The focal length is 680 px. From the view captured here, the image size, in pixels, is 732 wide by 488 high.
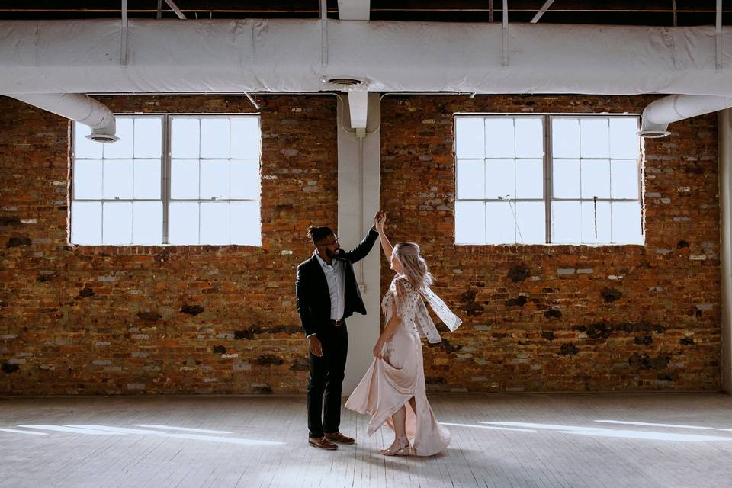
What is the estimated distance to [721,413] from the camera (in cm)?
636

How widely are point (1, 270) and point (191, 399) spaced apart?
8.27 feet

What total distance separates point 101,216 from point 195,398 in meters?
2.26

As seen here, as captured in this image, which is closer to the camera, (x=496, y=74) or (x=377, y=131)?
(x=496, y=74)

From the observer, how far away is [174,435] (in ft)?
18.2

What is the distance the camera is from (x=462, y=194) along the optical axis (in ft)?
24.6

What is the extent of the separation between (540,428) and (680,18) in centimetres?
374

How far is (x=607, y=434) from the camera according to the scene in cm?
555

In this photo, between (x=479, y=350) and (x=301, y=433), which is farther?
(x=479, y=350)

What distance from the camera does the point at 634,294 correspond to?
24.3 ft

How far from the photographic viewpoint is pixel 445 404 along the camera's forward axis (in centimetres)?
678

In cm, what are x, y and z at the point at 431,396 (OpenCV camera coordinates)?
(69, 161, 717)

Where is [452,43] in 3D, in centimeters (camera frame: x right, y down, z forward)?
(58, -133, 451)

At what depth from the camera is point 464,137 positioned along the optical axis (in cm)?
755

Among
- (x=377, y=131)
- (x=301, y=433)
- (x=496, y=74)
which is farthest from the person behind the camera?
(x=377, y=131)

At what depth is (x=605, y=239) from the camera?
7531 millimetres

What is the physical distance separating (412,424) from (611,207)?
3862 millimetres

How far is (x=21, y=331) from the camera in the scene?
728 centimetres

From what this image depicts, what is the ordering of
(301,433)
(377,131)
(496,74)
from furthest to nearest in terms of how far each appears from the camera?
(377,131) → (301,433) → (496,74)

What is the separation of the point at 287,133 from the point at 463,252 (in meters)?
2.32

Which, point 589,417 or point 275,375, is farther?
point 275,375

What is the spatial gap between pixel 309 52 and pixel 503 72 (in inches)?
51.5

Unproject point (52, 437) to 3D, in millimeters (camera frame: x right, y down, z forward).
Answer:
(-2538, 1564, 5477)
